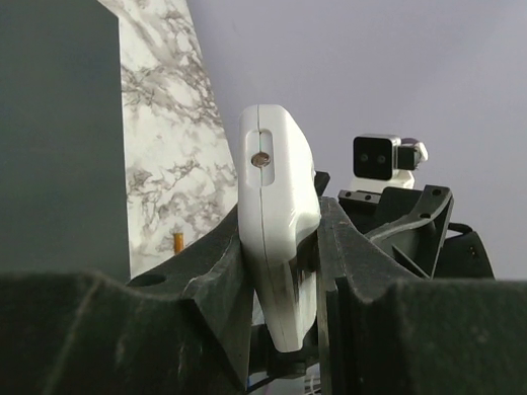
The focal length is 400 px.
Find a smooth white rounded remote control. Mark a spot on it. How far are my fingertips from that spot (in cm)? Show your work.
Where the fingertips would meet: at (291, 206), depth ≈ 14.9 cm
Smooth white rounded remote control: at (278, 196), depth ≈ 10.3 cm
Ahead = object depth - fingertip depth = 10.3 - 14.9 = -4.6 cm
Right of the fingertips ≈ -0.2 cm
Down from the fingertips ≈ -0.8 cm
Straight-line distance = √(ahead² + right² + down²) = √((-4.6)² + (-0.2)² + (-0.8)²) = 4.7 cm
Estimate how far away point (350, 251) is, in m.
0.093
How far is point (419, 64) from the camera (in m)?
0.763
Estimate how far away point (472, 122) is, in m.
0.753
